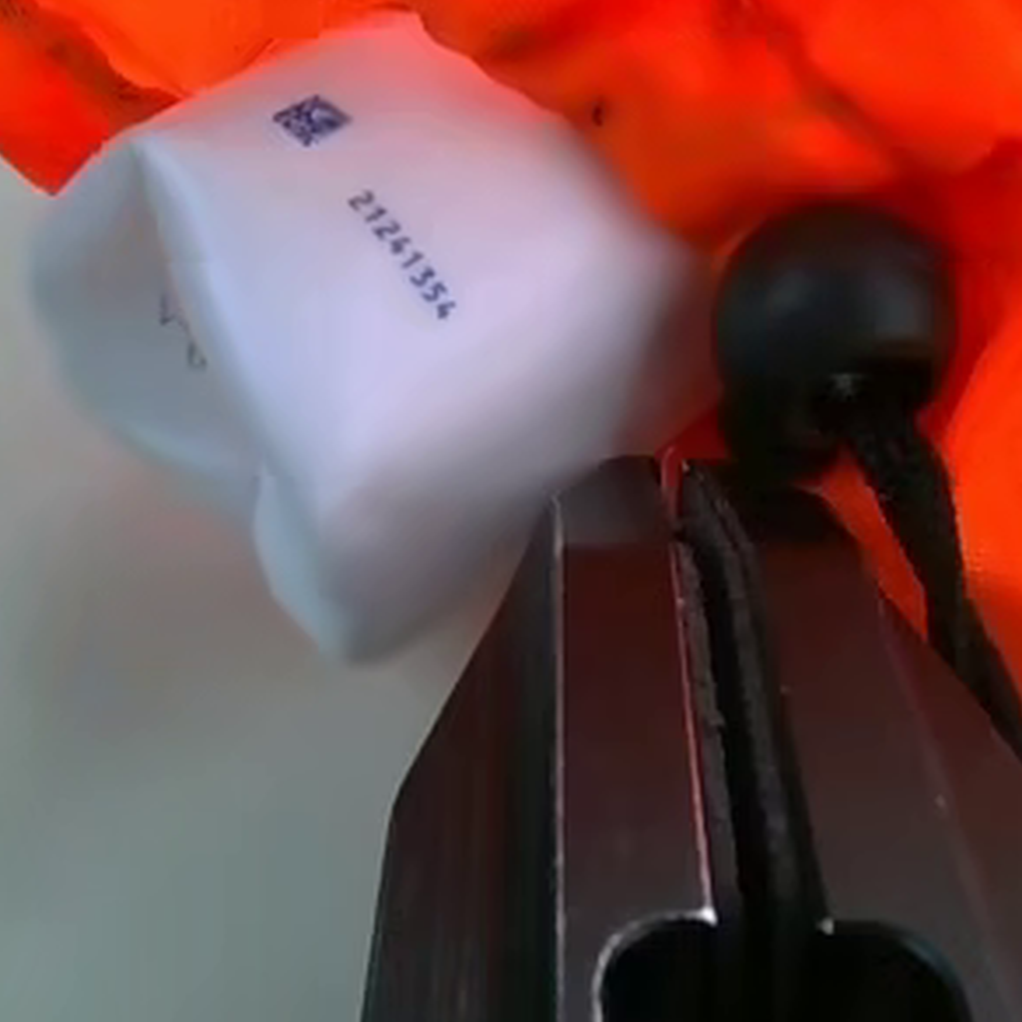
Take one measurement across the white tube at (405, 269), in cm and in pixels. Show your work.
Real span ≈ 3.5 cm
Edges: (187, 475), (559, 125)
Span in pixels = √((559 - 187)² + (475 - 125)²) = 511 px
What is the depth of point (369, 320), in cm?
8.4
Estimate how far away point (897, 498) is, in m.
0.079
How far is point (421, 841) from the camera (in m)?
0.064
